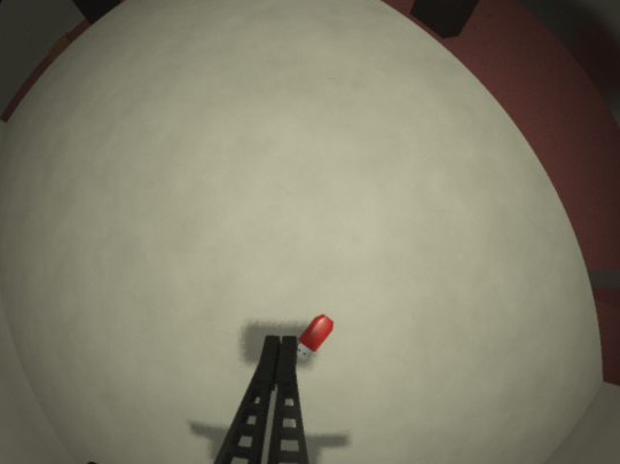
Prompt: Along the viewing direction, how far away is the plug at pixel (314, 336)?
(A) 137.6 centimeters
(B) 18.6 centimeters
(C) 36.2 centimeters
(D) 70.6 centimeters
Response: B

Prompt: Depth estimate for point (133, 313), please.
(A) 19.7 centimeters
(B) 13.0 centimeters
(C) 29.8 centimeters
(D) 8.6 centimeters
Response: A

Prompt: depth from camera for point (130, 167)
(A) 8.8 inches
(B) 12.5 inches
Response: A

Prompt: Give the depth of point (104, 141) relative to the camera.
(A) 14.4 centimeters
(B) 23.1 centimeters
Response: B

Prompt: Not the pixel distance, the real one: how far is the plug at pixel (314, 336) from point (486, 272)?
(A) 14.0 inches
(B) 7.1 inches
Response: B

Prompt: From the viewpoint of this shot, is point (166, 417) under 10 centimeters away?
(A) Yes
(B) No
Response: B

